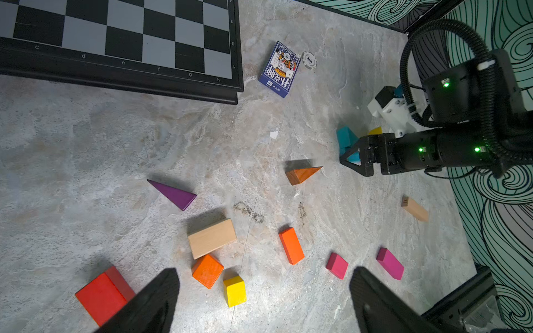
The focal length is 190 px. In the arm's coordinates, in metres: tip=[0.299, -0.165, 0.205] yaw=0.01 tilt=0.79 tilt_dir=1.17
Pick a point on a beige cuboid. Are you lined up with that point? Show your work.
Beige cuboid: at (212, 237)
Spot straight below the gripper: (216, 240)
Offset right in the image ≈ -0.005 m
Offset up in the image ≈ 0.003 m
Image right, in the arm's axes = (cos(yaw), sin(yaw)) = (cos(0.01), sin(0.01)) = (1.000, 0.010)
Image up, in the arm's axes = (-sin(yaw), cos(yaw)) = (-0.010, 1.000)
Move = offset right × image right + offset up × image up = -0.005 × (1.000, 0.010) + 0.003 × (-0.010, 1.000) = (-0.005, 0.003) m
New position = tip + move = (0.299, -0.165) + (-0.005, 0.003) = (0.294, -0.162) m
Length of the move = √((-0.005)² + 0.003²) = 0.006 m
Lined up (within 0.02 m)? 0.006 < 0.02, so yes
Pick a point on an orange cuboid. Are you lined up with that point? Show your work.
Orange cuboid: at (291, 244)
Spot straight below the gripper: (216, 240)
Offset right in the image ≈ 0.123 m
Offset up in the image ≈ -0.013 m
Image right, in the arm's axes = (cos(yaw), sin(yaw)) = (cos(0.01), sin(0.01)) = (1.000, 0.010)
Image up, in the arm's axes = (-sin(yaw), cos(yaw)) = (-0.010, 1.000)
Move = offset right × image right + offset up × image up = 0.123 × (1.000, 0.010) + (-0.013) × (-0.010, 1.000) = (0.123, -0.012) m
New position = tip + move = (0.299, -0.165) + (0.123, -0.012) = (0.422, -0.177) m
Length of the move = √(0.123² + (-0.012)²) = 0.124 m
Lined up (within 0.02 m)? 0.124 ≥ 0.02, so no
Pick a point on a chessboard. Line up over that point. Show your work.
Chessboard: at (115, 37)
Spot straight below the gripper: (216, 240)
Offset right in the image ≈ -0.139 m
Offset up in the image ≈ 0.234 m
Image right, in the arm's axes = (cos(yaw), sin(yaw)) = (cos(0.01), sin(0.01)) = (1.000, 0.010)
Image up, in the arm's axes = (-sin(yaw), cos(yaw)) = (-0.010, 1.000)
Move = offset right × image right + offset up × image up = -0.139 × (1.000, 0.010) + 0.234 × (-0.010, 1.000) = (-0.141, 0.233) m
New position = tip + move = (0.299, -0.165) + (-0.141, 0.233) = (0.158, 0.068) m
Length of the move = √((-0.141)² + 0.233²) = 0.272 m
Already lined up (within 0.02 m)? 0.272 ≥ 0.02, so no
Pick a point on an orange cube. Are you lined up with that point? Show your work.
Orange cube: at (207, 271)
Spot straight below the gripper: (216, 240)
Offset right in the image ≈ -0.008 m
Offset up in the image ≈ -0.035 m
Image right, in the arm's axes = (cos(yaw), sin(yaw)) = (cos(0.01), sin(0.01)) = (1.000, 0.010)
Image up, in the arm's axes = (-sin(yaw), cos(yaw)) = (-0.010, 1.000)
Move = offset right × image right + offset up × image up = -0.008 × (1.000, 0.010) + (-0.035) × (-0.010, 1.000) = (-0.008, -0.035) m
New position = tip + move = (0.299, -0.165) + (-0.008, -0.035) = (0.291, -0.200) m
Length of the move = √((-0.008)² + (-0.035)²) = 0.036 m
Lined up (within 0.02 m)? 0.036 ≥ 0.02, so no
